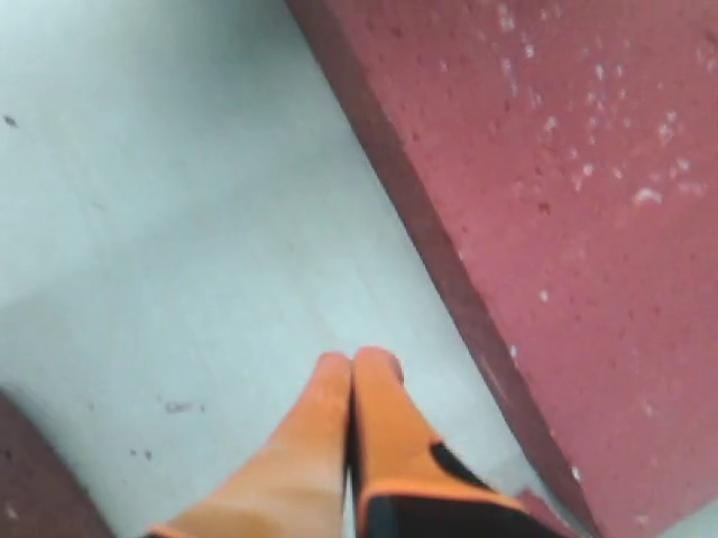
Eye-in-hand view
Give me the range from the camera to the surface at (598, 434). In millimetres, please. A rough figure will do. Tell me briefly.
The surface at (598, 434) is at a depth of 139 mm.

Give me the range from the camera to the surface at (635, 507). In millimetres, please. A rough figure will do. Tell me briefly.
The surface at (635, 507) is at a depth of 140 mm.

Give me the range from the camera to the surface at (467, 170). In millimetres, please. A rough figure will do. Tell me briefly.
The surface at (467, 170) is at a depth of 135 mm.

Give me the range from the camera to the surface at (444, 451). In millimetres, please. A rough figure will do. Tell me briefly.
The surface at (444, 451) is at a depth of 80 mm.

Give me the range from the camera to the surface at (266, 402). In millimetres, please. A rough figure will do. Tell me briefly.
The surface at (266, 402) is at a depth of 175 mm.

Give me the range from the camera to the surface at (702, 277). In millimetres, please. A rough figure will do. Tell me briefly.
The surface at (702, 277) is at a depth of 143 mm.

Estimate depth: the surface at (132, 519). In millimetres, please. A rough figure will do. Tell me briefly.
Measured from the camera, the surface at (132, 519) is 171 mm away.

